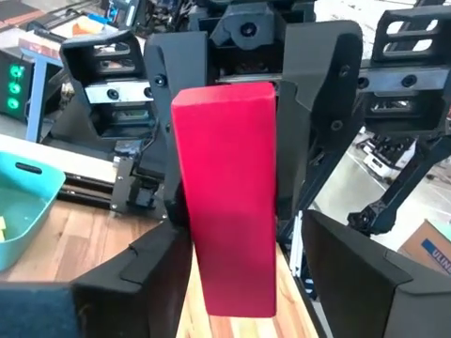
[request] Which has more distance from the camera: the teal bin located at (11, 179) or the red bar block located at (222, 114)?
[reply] In terms of distance to the camera, between the red bar block located at (222, 114) and the teal bin located at (11, 179) the larger belongs to the teal bin.
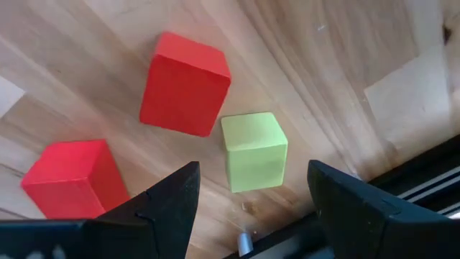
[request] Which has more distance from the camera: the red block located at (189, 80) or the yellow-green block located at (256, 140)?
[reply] In terms of distance to the camera, between the yellow-green block located at (256, 140) and the red block located at (189, 80) the larger belongs to the yellow-green block.
